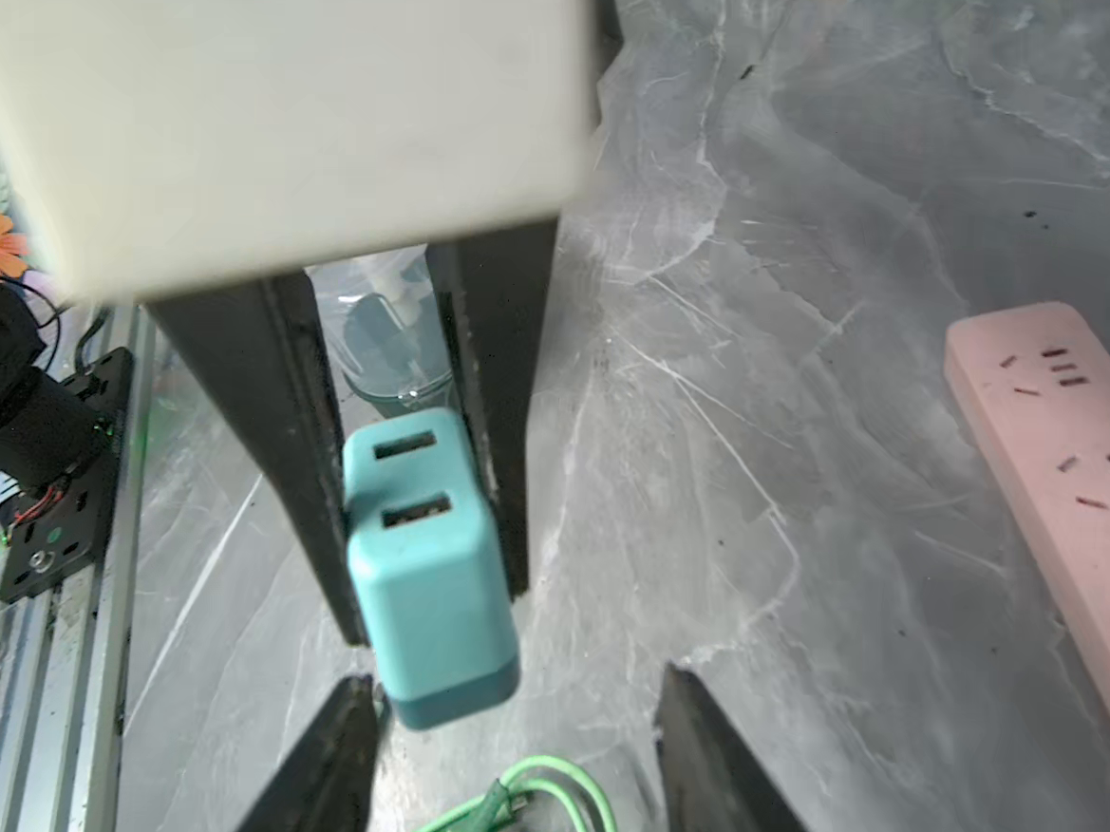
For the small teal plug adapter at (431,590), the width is 25 mm.
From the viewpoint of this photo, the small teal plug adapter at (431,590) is 105 mm away.
